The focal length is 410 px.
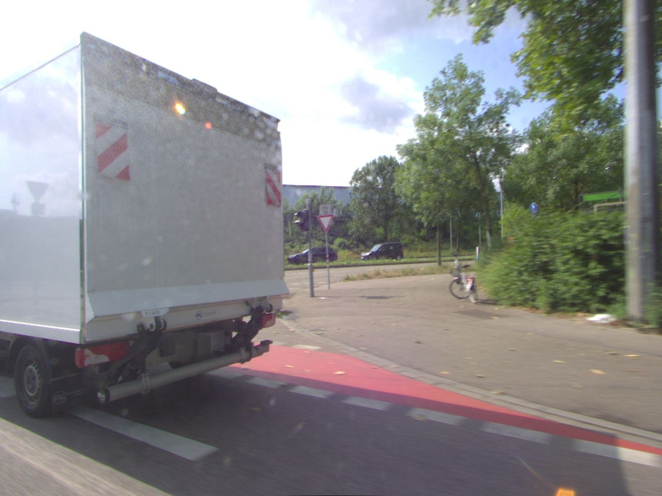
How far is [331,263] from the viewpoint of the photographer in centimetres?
3296

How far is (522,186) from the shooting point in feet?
79.0

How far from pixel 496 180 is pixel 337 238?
1199 inches

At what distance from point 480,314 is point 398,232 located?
180 feet

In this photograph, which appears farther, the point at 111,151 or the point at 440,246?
the point at 440,246

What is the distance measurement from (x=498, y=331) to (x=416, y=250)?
51516mm

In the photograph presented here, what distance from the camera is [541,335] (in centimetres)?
662

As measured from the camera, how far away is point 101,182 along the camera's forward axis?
3569 millimetres

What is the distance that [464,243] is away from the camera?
6227 cm

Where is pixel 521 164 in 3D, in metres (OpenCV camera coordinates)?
(10.23, -4.30, 21.80)

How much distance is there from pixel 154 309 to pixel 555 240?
25.2ft

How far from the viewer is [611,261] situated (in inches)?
266

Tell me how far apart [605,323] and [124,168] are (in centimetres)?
751

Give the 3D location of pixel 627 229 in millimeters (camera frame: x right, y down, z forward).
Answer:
(4898, -291, 6684)

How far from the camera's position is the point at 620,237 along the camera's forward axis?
6679mm

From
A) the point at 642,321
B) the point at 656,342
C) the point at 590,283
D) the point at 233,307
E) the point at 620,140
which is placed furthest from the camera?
the point at 590,283

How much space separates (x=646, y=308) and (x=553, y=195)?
16.8 meters

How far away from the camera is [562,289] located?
8033 millimetres

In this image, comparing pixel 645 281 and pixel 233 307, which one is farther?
pixel 645 281

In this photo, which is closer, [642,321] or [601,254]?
[642,321]

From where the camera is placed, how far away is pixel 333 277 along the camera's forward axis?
2374 cm

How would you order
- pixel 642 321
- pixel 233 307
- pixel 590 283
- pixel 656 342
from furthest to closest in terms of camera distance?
pixel 590 283 > pixel 642 321 > pixel 656 342 > pixel 233 307

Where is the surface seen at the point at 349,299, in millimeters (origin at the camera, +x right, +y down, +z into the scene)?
(599, 1565, 12698)
